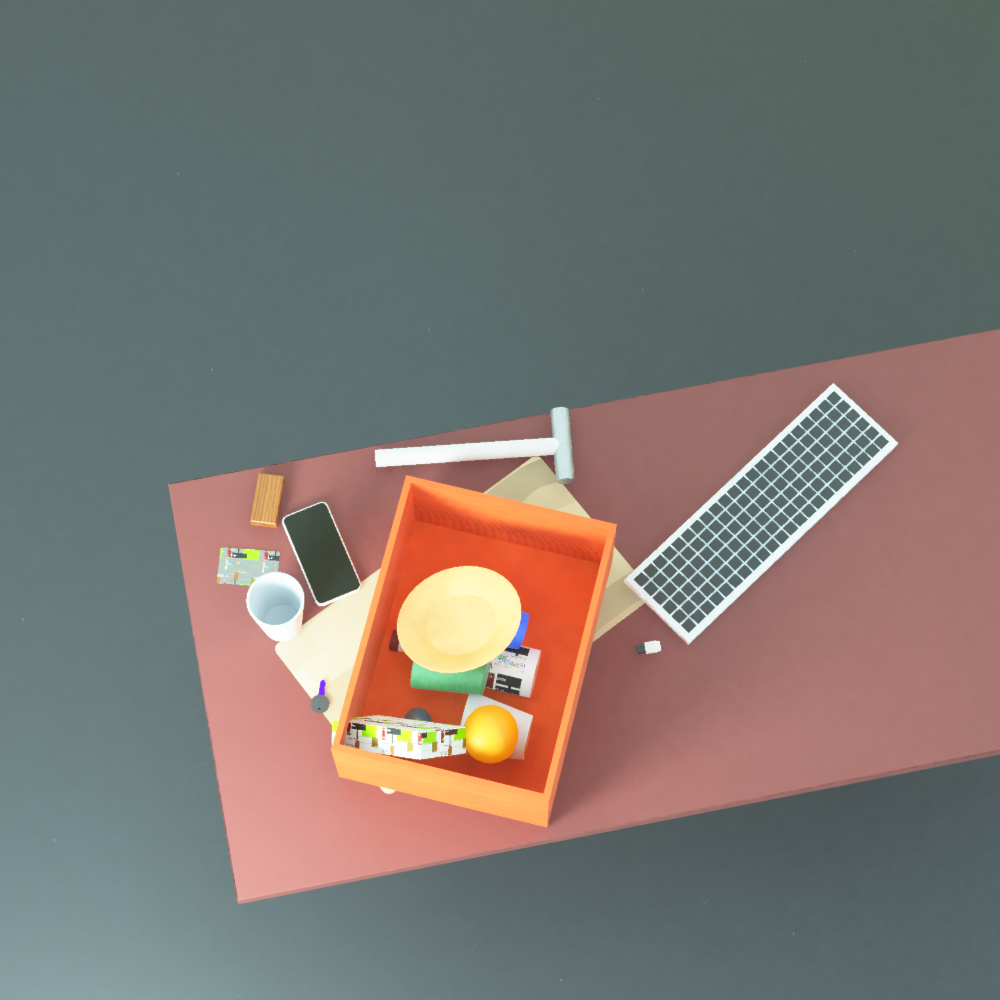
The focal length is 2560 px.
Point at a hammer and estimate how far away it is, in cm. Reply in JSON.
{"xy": [495, 450], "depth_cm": 371.4}
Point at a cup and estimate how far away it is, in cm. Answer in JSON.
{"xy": [277, 605], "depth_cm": 366.1}
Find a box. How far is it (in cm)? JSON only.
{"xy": [404, 737], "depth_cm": 340.7}
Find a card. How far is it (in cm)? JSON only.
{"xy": [245, 565], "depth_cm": 368.6}
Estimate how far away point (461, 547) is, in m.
3.69
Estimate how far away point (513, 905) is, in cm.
423.9
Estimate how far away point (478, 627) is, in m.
3.50
